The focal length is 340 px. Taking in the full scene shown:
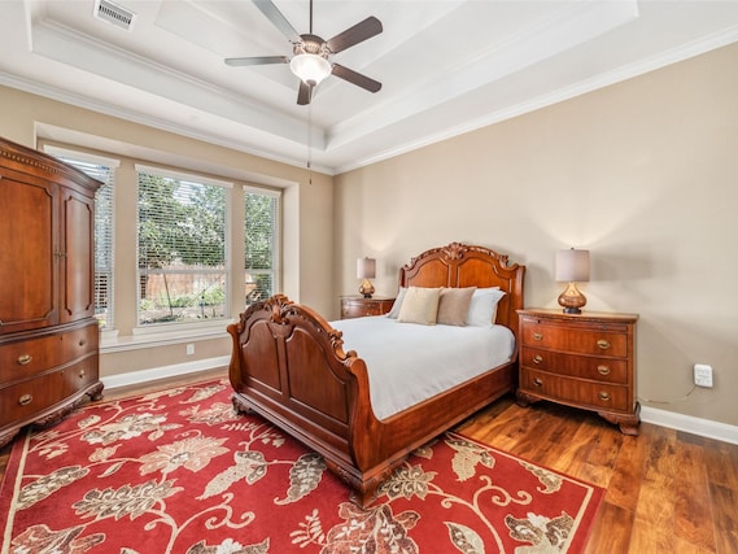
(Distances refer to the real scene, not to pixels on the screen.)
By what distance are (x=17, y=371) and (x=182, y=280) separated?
6.86 feet

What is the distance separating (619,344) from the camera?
249 cm

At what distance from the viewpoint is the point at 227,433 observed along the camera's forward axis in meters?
2.62

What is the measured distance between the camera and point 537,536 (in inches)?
60.1

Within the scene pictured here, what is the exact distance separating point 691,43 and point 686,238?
147cm

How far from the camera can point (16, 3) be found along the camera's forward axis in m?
2.29

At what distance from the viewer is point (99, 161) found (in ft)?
12.7

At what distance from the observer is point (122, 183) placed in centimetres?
402

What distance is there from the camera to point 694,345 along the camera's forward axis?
2491 mm

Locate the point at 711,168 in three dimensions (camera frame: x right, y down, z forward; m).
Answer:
(2.57, -0.82, 2.42)

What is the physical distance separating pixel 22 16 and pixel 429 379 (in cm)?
369

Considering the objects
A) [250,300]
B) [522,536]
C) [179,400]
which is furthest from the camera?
[250,300]

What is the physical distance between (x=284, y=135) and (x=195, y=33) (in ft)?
4.81

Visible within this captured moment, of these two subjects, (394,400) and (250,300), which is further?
(250,300)

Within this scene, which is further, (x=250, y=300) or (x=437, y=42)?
(x=250, y=300)

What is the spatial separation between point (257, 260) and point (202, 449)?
3.26m

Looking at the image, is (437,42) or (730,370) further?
(437,42)

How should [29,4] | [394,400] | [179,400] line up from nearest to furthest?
1. [394,400]
2. [29,4]
3. [179,400]

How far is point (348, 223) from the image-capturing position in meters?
5.50

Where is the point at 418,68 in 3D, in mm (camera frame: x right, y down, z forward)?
(492, -2057, 3311)

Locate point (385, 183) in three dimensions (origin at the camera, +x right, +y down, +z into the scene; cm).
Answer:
(25, -135, 490)

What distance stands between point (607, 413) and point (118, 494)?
3286 mm

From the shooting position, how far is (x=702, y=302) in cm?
246
